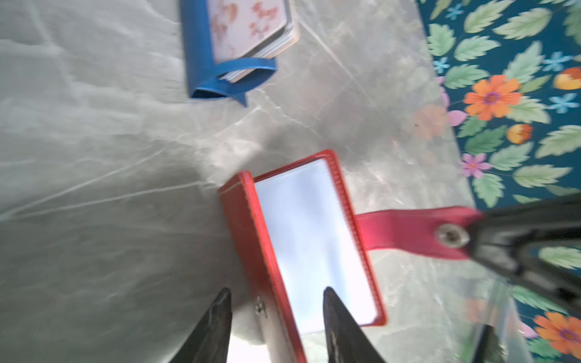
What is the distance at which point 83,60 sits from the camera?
10.7 centimetres

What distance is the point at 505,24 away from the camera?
0.419 metres

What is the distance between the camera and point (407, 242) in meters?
0.098

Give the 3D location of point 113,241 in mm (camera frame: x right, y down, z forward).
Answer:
(-85, 28, 102)

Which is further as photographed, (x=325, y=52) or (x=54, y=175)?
(x=325, y=52)

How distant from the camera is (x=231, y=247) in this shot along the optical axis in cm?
13.5

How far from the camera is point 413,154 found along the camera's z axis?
1.067 feet

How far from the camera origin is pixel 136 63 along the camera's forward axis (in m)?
0.121

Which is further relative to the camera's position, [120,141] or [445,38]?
[445,38]

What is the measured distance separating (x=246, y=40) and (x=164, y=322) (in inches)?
6.04

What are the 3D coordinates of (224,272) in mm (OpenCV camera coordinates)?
(-37, 54, 129)

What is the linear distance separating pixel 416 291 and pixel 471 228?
0.786 ft

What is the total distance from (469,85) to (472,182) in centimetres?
21.7

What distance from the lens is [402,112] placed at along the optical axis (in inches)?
12.93

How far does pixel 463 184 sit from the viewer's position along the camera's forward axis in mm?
453

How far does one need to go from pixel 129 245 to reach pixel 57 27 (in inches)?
4.40

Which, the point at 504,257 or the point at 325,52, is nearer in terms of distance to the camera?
the point at 504,257

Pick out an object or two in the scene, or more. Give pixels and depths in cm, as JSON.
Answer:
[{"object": "credit cards", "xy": [248, 24], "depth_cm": 11.8}]
